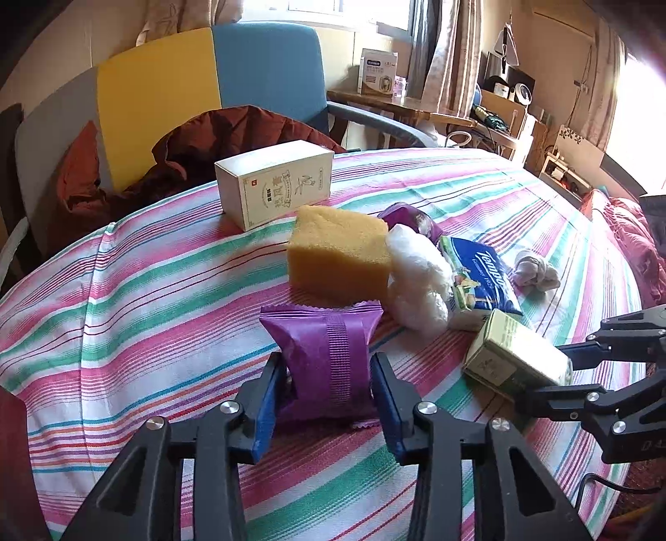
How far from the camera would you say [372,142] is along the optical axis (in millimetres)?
1375

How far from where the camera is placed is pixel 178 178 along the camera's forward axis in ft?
1.205

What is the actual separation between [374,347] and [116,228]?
11.69 inches

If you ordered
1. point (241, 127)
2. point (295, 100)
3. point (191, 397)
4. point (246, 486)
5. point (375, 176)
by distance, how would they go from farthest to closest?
point (295, 100), point (241, 127), point (375, 176), point (191, 397), point (246, 486)

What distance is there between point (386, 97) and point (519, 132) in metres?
1.350

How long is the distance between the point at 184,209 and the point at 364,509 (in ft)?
0.934

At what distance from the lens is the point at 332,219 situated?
0.539 feet

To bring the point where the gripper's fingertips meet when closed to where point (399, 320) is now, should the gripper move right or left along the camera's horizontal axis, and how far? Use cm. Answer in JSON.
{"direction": "right", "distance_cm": 4.3}

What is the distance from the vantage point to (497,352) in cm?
10.9

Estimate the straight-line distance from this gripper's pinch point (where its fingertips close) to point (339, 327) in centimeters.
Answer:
3.4

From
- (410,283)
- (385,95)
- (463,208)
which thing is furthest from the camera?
(385,95)

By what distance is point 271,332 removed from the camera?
0.103 meters

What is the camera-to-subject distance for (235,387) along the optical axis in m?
0.118

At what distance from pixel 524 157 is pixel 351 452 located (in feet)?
8.311

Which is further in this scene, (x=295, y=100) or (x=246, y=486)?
(x=295, y=100)

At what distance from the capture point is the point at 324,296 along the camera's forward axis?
16.0 centimetres

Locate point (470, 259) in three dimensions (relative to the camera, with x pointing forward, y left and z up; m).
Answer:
(0.161, -0.101, 0.022)

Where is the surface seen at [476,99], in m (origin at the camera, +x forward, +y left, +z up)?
(1.229, -1.086, 1.395)

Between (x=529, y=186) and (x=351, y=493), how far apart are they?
617 millimetres

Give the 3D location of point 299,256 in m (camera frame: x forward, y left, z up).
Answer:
(0.145, 0.016, 0.019)

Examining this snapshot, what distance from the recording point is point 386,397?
0.276 feet

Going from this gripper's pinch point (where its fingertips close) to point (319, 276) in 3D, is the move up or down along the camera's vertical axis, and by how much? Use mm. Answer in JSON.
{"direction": "up", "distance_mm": 43}

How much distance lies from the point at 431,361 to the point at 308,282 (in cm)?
8.7

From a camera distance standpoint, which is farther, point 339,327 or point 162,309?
point 162,309

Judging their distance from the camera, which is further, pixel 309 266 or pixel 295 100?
pixel 295 100

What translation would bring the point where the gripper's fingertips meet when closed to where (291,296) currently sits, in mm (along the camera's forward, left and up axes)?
(29, 22, 31)

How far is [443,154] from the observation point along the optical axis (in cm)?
41.2
